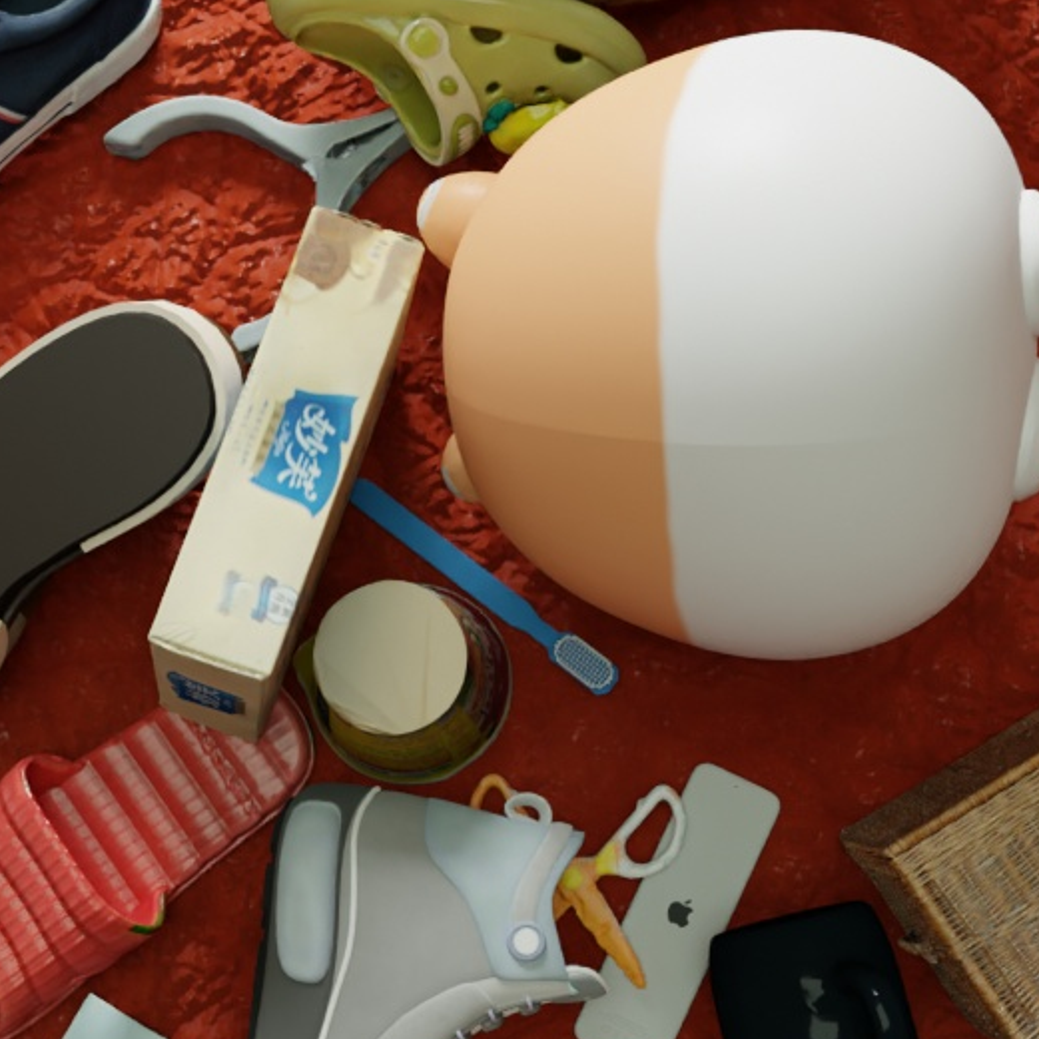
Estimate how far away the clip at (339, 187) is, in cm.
92.7
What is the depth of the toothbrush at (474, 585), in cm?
90.1
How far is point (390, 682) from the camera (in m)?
0.80
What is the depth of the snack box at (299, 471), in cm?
82.6
